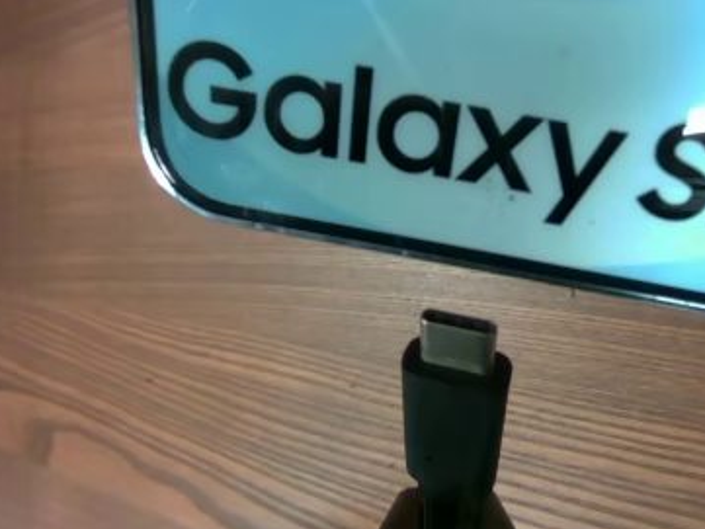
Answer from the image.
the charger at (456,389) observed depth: 79 millimeters
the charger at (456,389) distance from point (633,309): 243 millimeters
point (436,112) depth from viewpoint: 79 millimeters
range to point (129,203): 544 millimeters
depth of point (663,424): 278 millimeters
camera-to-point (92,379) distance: 566 millimeters
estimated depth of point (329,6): 80 millimeters
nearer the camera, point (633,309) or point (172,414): point (633,309)
